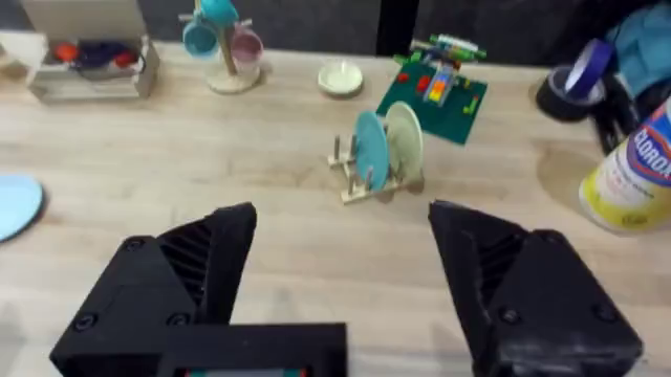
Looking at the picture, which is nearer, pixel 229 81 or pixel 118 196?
pixel 118 196

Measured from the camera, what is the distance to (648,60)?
5.489ft

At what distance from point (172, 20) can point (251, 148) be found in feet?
5.279

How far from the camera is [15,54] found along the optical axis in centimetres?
72.1

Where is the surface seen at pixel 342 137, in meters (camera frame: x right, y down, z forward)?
(0.004, -0.076, 0.637)

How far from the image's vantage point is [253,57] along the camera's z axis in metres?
0.671

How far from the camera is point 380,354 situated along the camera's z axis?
46.1cm

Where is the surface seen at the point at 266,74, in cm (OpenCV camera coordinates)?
(-13.7, -20.2, 71.4)

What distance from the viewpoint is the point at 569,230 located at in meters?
0.552

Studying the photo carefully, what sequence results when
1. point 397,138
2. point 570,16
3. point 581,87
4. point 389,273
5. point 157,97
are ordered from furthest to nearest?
1. point 570,16
2. point 157,97
3. point 581,87
4. point 397,138
5. point 389,273

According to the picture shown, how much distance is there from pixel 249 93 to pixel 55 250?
14.84 inches

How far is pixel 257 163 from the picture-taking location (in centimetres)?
60.4

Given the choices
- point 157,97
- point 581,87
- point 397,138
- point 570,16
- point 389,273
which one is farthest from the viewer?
point 570,16

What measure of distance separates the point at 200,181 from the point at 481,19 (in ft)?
5.772

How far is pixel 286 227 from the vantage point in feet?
1.796

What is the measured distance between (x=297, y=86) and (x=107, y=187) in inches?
13.79

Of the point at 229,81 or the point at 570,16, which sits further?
the point at 570,16

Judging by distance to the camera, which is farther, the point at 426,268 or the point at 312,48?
the point at 312,48

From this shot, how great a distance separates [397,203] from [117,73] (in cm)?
52.0

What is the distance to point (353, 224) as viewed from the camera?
0.551 m

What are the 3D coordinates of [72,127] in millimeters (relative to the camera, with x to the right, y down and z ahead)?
(-446, -93, 638)

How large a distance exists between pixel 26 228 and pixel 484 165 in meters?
0.682

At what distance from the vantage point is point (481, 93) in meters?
0.692
